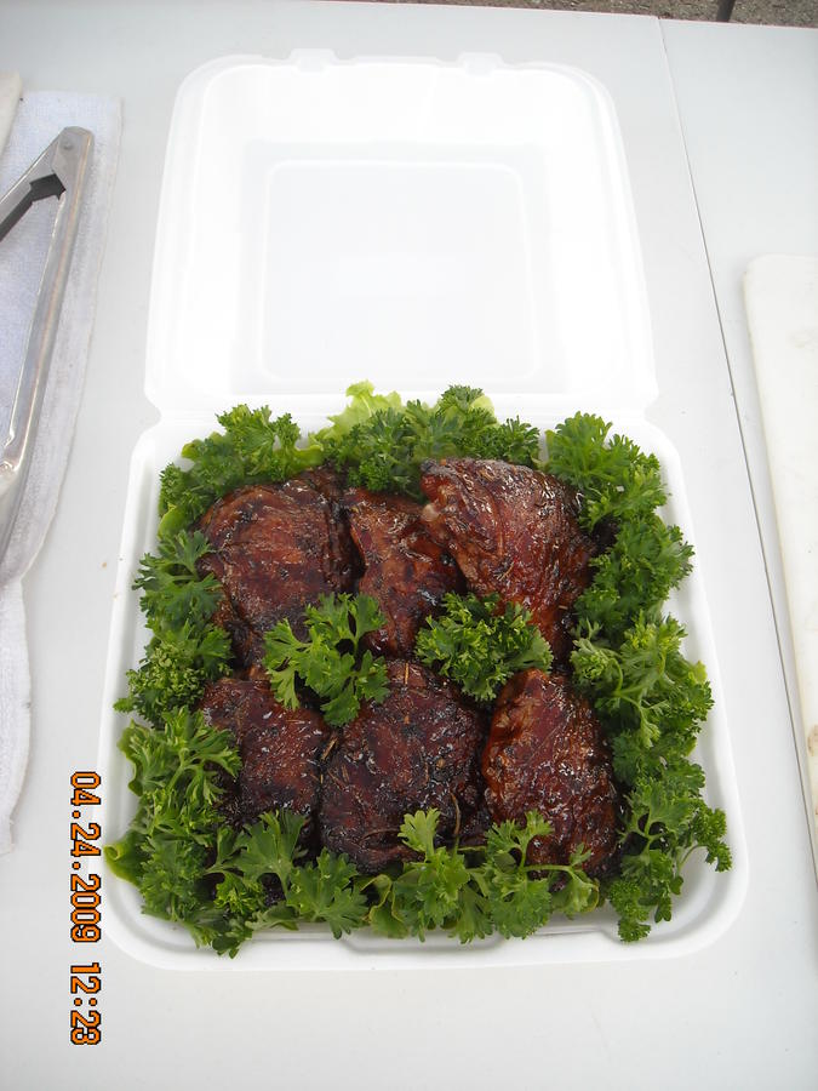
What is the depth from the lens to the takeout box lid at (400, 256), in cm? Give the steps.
Edges: (155, 235), (638, 235)
Actual size across the line of sight ≈ 24.7 cm
Size in the image = 638 - 155 = 483 px
Focal length ≈ 1100 px
Distance = focal length · actual size / size in the image = 1100 · 24.7 / 483 = 56.3 cm
